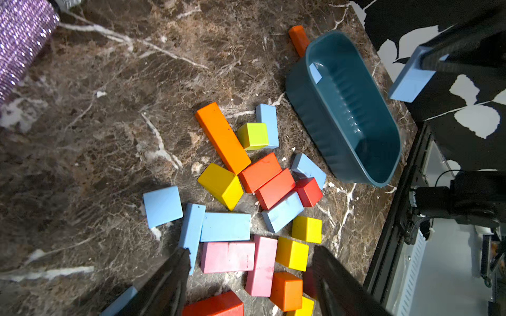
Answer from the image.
How is the pink bar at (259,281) positioned relative to the gripper's fingertips? Answer with x, y, z in cm, where the camera axes are x right, y down, z forward.
(1.3, 9.1, 11.3)
